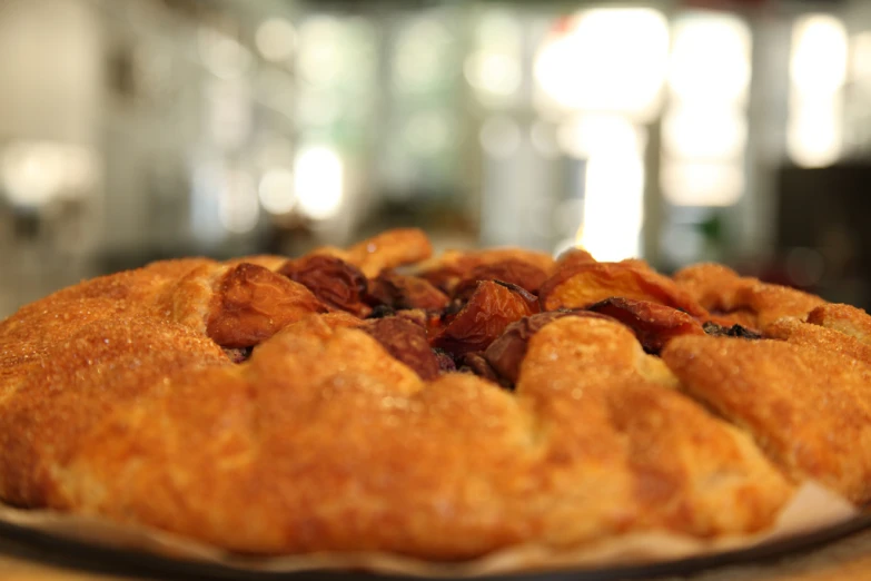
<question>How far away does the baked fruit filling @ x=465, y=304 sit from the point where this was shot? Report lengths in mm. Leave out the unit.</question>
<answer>355</answer>
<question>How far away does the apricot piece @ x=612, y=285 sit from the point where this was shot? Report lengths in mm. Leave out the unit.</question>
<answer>352</answer>
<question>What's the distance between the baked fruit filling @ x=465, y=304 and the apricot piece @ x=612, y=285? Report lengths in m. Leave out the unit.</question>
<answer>0.041</answer>
